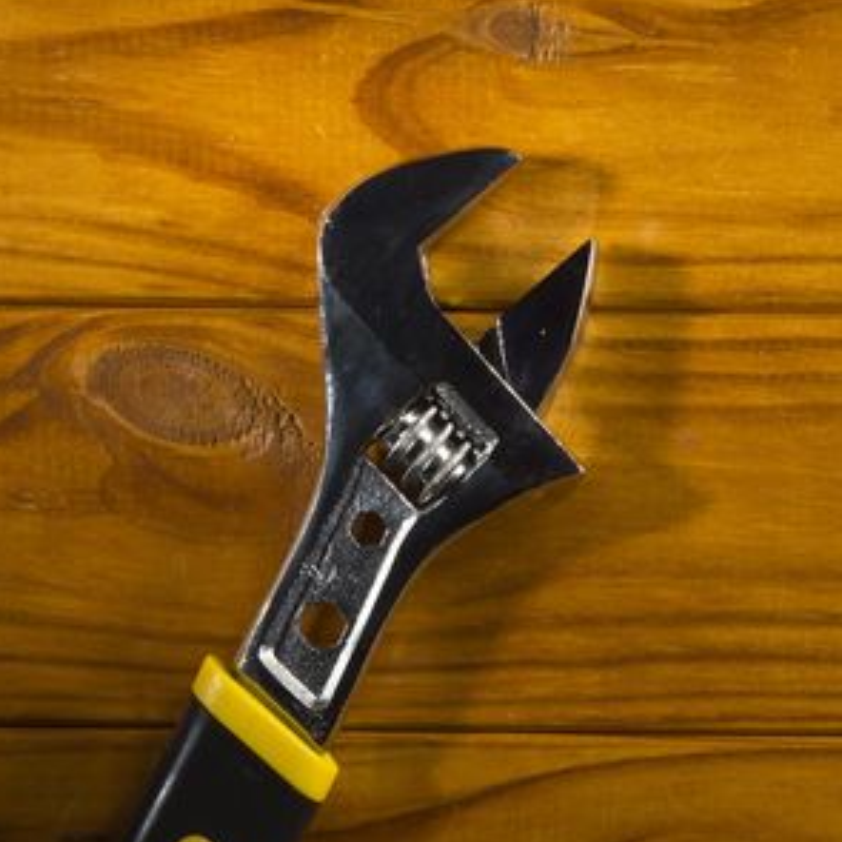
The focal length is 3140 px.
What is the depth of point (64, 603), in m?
0.63
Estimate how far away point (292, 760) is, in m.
0.60
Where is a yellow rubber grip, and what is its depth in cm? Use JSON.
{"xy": [264, 732], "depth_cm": 59.9}
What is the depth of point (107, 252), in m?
0.63
